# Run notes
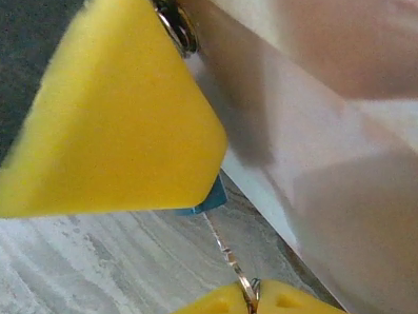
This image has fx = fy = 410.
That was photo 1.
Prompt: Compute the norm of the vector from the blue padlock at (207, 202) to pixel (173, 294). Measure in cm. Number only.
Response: 6.4

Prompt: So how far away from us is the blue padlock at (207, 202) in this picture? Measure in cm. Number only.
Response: 8.4

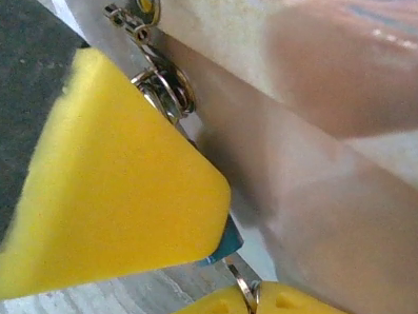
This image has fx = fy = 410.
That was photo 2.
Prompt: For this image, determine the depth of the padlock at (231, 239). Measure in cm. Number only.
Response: 8.7

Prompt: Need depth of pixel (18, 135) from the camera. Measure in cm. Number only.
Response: 5.1

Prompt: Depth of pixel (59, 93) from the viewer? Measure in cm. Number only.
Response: 5.3

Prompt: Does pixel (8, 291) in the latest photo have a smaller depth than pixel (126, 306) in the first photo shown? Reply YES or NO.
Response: YES.

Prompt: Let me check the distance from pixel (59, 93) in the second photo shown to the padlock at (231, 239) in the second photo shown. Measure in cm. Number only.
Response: 4.8

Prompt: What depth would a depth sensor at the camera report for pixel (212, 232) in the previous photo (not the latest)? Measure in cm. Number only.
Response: 14.4

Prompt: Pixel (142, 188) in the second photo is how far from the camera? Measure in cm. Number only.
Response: 6.2

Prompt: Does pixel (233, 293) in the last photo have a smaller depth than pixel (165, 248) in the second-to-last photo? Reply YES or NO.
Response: YES.

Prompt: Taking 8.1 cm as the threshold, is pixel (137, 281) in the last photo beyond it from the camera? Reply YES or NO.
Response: YES.

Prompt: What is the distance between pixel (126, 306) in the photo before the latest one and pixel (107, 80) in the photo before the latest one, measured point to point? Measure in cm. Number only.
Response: 10.6

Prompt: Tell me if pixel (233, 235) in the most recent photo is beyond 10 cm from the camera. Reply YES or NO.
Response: NO.

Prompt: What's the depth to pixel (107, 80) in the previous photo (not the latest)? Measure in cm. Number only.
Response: 5.1

